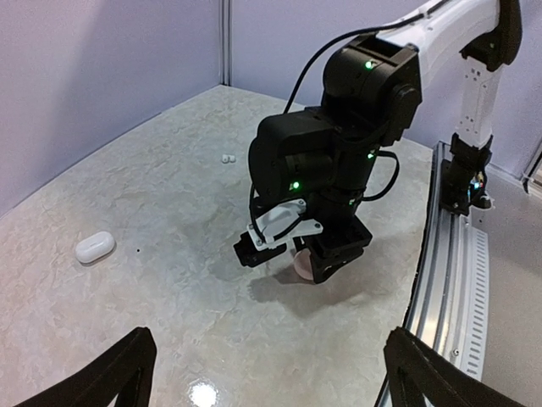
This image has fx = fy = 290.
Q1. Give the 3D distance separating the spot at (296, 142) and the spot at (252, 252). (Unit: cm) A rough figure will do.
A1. 13

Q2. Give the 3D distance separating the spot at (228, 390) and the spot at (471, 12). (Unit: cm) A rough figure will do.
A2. 48

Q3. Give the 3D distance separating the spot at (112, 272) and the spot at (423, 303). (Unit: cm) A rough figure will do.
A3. 45

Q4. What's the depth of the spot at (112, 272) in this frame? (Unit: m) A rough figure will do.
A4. 0.37

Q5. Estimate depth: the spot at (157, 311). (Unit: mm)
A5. 330

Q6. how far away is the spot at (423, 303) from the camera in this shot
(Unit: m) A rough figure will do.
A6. 0.35

